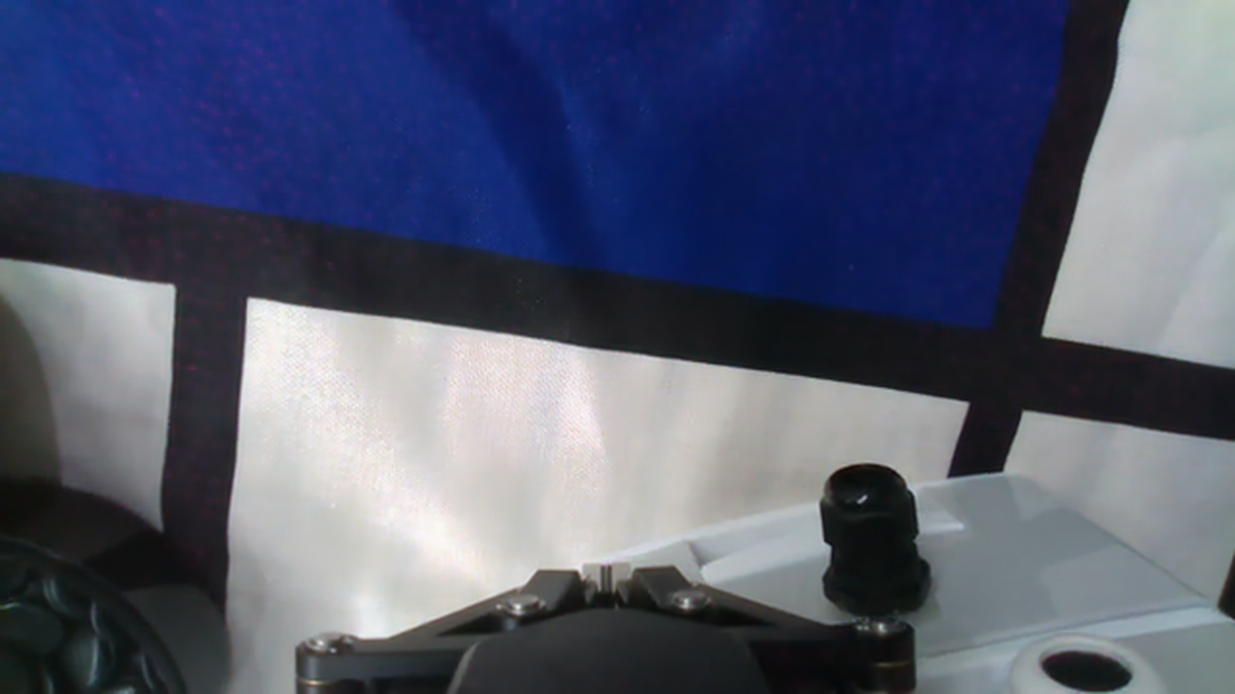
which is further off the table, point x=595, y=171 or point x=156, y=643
point x=156, y=643

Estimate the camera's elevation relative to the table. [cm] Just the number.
27.9

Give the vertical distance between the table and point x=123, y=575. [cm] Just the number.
2.8

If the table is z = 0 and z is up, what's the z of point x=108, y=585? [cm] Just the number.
3.5

